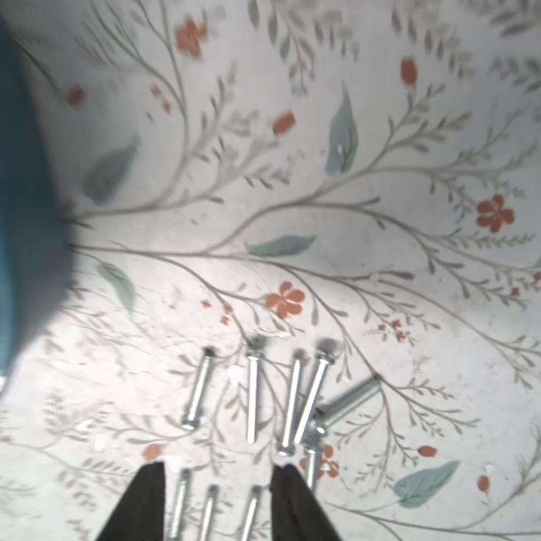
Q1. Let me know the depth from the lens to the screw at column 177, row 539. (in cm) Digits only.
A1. 18.4

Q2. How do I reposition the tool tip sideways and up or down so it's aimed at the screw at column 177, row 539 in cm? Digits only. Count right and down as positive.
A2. -2.4, 10.5

